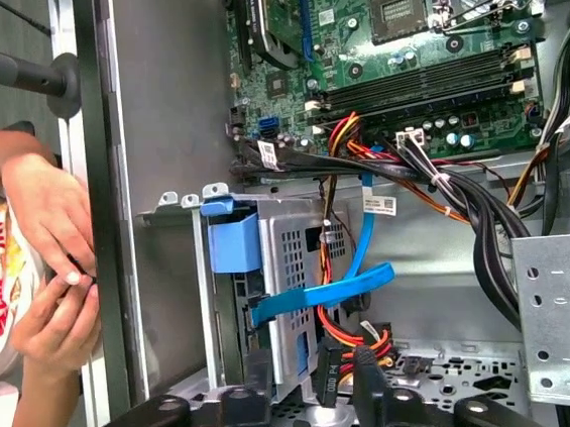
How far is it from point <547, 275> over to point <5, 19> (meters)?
approx. 2.498 meters
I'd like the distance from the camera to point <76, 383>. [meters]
approx. 0.534 meters
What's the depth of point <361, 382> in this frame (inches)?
approx. 5.1 inches
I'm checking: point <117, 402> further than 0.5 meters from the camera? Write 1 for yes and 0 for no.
0
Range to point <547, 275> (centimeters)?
approx. 14.3 centimeters
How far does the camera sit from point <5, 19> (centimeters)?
approx. 192.4 centimeters
